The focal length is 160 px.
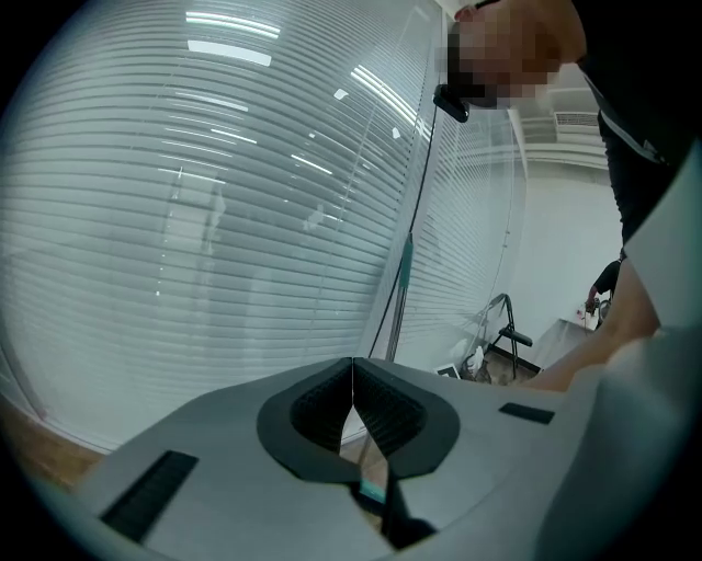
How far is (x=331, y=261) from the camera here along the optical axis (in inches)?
10.84

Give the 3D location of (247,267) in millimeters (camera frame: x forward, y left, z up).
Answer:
(208, 143, 17)

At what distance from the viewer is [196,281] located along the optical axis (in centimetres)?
17.4

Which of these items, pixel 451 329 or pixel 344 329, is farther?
pixel 451 329

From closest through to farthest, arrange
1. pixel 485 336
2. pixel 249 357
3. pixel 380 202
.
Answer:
1. pixel 249 357
2. pixel 380 202
3. pixel 485 336

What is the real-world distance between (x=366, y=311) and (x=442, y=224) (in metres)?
0.32

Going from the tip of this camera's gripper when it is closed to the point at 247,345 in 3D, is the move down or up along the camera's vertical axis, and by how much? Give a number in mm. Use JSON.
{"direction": "down", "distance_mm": 53}

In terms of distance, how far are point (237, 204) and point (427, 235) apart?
0.40 meters

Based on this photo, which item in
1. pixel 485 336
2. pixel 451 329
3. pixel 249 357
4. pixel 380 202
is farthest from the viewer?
pixel 485 336

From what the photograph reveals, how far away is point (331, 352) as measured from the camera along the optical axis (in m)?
0.33

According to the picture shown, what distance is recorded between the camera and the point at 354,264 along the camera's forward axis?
0.30 metres

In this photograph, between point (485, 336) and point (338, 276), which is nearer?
point (338, 276)

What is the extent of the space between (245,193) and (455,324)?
33.47 inches

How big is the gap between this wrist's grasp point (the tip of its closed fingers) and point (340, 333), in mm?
227

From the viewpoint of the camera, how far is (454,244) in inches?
18.87

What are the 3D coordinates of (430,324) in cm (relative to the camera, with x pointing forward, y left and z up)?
(52.9, -27.5, -15.6)

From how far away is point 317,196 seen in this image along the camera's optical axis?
23.3cm

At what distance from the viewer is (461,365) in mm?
971

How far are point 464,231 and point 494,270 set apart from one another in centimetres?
60.1

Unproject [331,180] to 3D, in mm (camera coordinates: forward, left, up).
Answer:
(236, 29, 156)

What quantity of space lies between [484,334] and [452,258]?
1.19 meters

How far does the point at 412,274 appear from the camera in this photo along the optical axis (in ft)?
1.31

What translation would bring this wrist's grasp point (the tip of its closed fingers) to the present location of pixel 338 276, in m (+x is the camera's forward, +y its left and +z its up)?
(0.180, 0.030, 0.059)

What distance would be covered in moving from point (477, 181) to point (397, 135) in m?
0.45

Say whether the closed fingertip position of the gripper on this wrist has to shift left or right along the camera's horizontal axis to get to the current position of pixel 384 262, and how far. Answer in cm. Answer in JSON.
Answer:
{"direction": "right", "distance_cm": 6.2}

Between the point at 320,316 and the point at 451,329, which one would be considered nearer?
the point at 320,316

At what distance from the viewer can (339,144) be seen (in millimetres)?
224
